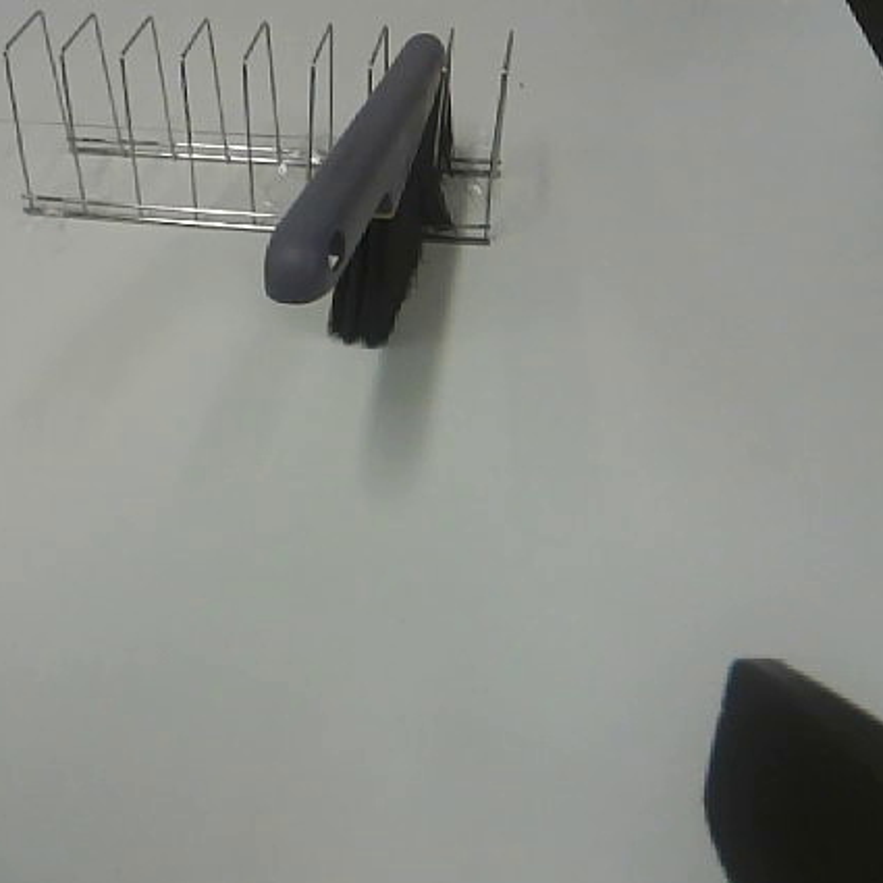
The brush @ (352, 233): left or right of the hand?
Should be right.
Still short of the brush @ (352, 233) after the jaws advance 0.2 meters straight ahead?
yes
